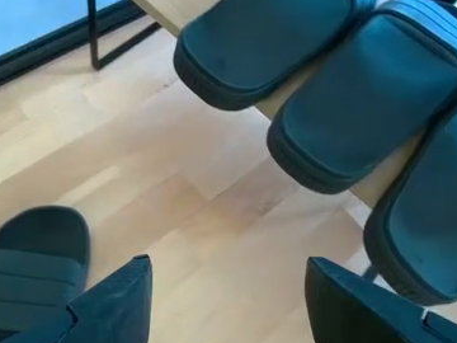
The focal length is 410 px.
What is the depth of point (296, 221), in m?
0.452
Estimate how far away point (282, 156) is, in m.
0.280
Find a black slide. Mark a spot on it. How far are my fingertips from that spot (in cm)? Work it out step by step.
Where the fingertips would meet: at (219, 276), depth ~ 11.0 cm
Black slide: at (396, 73), depth ~ 30.5 cm
Ahead = object depth - fingertip depth = 30.5 - 11.0 = 19.5 cm
Right of the fingertips ~ 15.1 cm
Down from the fingertips ~ -11.8 cm
Total distance = sqrt(ahead**2 + right**2 + down**2) = sqrt(19.5**2 + 15.1**2 + (-11.8)**2) = 27.3 cm
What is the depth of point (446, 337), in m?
0.065
